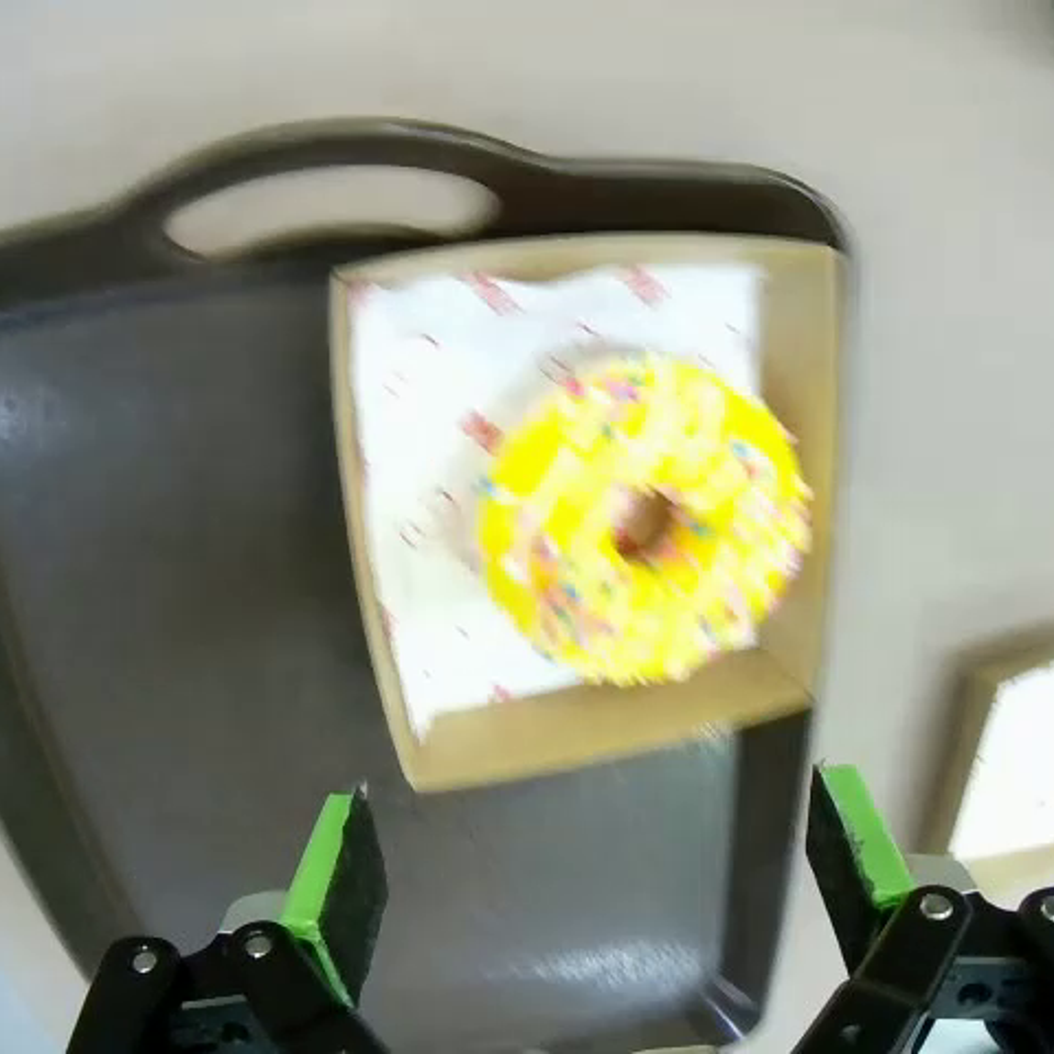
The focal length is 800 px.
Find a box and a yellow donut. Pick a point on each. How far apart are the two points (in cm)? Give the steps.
Box: pixel (596, 723), depth ≈ 24.2 cm
Yellow donut: pixel (640, 433), depth ≈ 19.6 cm
Gap across the image ≈ 8.4 cm
Depth gap = 24.2 − 19.6 = 4.6 cm
Straight-line distance = √(gap across the image² + depth gap²) = √(8.4² + 4.6²) = 9.6 cm
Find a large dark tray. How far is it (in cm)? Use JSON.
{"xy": [148, 642], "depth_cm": 21.8}
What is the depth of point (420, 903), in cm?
28.2
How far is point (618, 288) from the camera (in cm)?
20.6
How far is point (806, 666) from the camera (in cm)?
25.2
